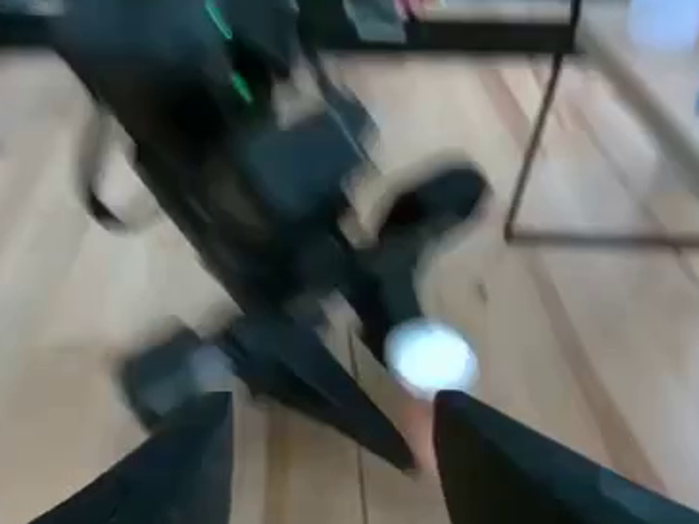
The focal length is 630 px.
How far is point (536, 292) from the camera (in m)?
0.39
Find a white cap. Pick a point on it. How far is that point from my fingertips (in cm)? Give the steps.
Where the fingertips would meet: at (349, 426), depth ≈ 10.9 cm
White cap: at (429, 352), depth ≈ 21.5 cm
Ahead = object depth - fingertip depth = 21.5 - 10.9 = 10.6 cm
Right of the fingertips ≈ 3.8 cm
Down from the fingertips ≈ -0.7 cm
Distance = sqrt(ahead^2 + right^2 + down^2) = sqrt(10.6^2 + 3.8^2 + (-0.7)^2) = 11.3 cm
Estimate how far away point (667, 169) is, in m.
0.49
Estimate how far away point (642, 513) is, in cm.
6.5
